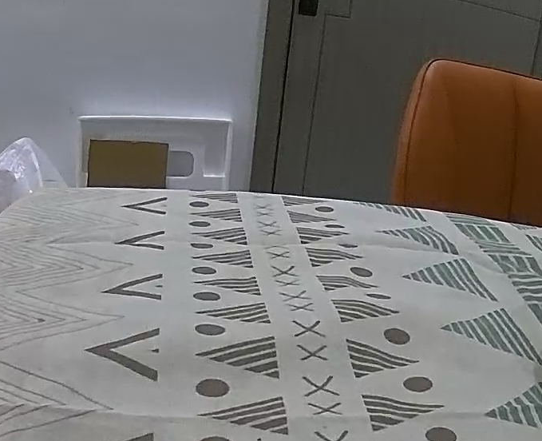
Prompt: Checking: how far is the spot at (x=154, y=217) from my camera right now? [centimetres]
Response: Somewhere near 54.9 centimetres.

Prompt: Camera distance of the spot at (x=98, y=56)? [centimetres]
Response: It's roughly 170.7 centimetres from the lens.

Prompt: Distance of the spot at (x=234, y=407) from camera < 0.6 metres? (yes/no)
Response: yes

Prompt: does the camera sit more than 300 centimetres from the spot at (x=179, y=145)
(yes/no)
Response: no

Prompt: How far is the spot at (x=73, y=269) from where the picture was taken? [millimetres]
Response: Close to 441 millimetres.

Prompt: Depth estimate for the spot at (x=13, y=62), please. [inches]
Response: I'd say 66.5 inches.

